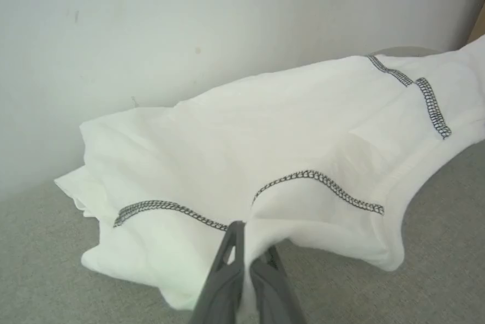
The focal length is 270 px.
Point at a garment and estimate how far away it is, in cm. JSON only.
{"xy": [300, 152], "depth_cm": 25.5}
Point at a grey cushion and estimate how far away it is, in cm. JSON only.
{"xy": [482, 321], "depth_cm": 15.7}
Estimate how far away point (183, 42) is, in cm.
40.8
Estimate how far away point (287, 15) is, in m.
0.482
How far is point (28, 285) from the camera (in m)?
0.196
